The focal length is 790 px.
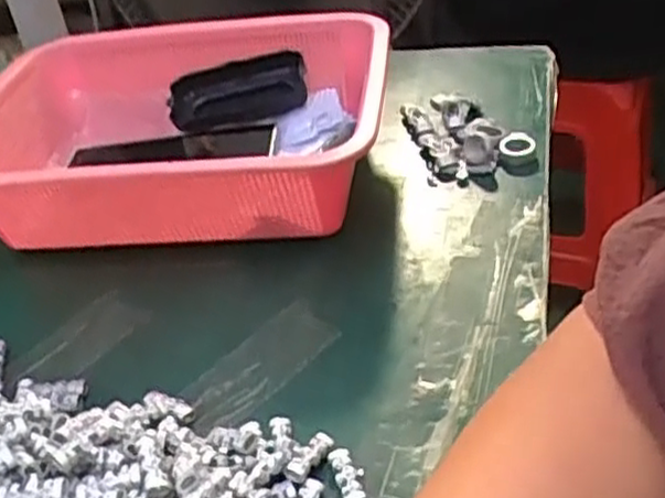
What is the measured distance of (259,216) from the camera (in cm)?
50.4

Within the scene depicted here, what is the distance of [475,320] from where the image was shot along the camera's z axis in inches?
17.72

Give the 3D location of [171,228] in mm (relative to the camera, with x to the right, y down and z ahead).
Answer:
(-106, -14, 526)

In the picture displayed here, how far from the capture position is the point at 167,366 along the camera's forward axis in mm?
457

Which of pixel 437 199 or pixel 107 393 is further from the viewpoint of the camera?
pixel 437 199

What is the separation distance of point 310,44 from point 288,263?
187 millimetres

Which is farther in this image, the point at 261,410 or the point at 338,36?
the point at 338,36

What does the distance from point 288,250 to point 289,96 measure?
0.14 meters

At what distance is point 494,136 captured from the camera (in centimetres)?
58.1

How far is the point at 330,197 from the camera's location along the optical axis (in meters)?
0.49

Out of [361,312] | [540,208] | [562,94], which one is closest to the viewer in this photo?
[361,312]

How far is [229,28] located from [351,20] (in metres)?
0.10

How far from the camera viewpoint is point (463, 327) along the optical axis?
1.466 feet

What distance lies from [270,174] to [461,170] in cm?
16.5

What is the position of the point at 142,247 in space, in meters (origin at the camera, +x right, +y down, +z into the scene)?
(-0.130, -0.001, 0.544)

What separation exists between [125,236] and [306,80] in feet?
0.60

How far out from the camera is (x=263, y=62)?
62.5 cm

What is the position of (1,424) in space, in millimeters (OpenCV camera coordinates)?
(-155, 82, 375)

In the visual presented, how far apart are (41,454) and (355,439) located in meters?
0.15

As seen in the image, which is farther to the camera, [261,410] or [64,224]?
[64,224]

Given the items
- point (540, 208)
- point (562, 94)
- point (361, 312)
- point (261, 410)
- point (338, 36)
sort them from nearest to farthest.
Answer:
point (261, 410), point (361, 312), point (540, 208), point (338, 36), point (562, 94)

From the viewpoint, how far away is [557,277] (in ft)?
4.51

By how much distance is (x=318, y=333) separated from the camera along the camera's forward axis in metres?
0.46
